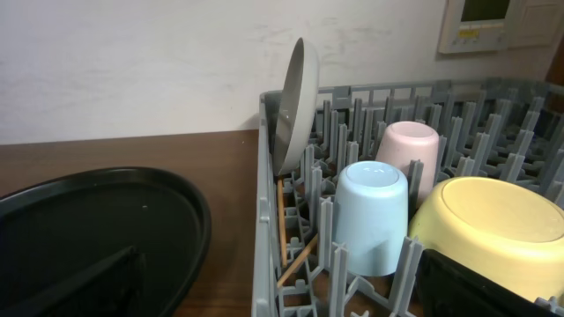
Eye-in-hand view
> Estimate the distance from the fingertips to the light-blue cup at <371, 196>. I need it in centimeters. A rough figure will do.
15 cm
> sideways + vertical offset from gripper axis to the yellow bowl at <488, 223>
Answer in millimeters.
152 mm to the right, 58 mm down
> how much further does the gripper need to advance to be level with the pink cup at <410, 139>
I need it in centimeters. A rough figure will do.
22 cm
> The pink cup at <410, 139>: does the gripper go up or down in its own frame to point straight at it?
Down
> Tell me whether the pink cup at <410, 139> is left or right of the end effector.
Right
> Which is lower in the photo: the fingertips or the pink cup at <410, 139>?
The fingertips
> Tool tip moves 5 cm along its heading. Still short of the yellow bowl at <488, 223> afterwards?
Yes
